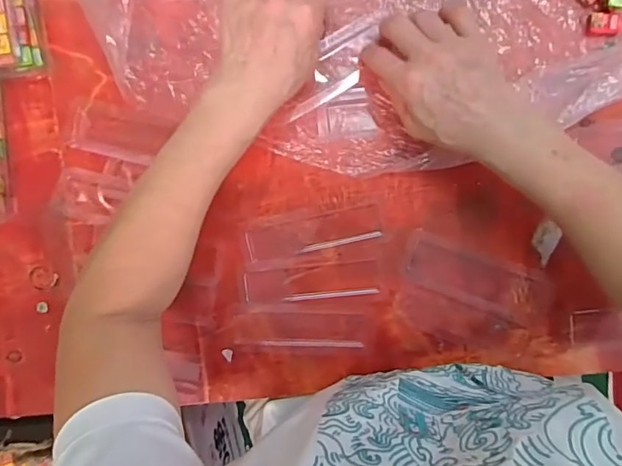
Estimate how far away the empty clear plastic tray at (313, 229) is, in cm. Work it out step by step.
Endpoints: (245, 246), (379, 215)
True size ≈ 12.7 cm
Size in the image = √((379 − 245)² + (246 − 215)²) = 138 px
Focal length ≈ 480 px
Distance = focal length × true size / size in the image = 480 × 12.7 / 138 = 44.2 cm
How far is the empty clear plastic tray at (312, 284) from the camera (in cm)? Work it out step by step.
Endpoints: (244, 286), (380, 277)
True size ≈ 12.6 cm
Size in the image = √((380 − 244)² + (286 − 277)²) = 136 px
Distance = focal length × true size / size in the image = 480 × 12.6 / 136 = 44.5 cm
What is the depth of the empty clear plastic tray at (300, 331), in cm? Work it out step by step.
Endpoints: (233, 328), (365, 330)
True size ≈ 12.5 cm
Size in the image = √((365 − 233)² + (330 − 328)²) = 132 px
Distance = focal length × true size / size in the image = 480 × 12.5 / 132 = 45.5 cm
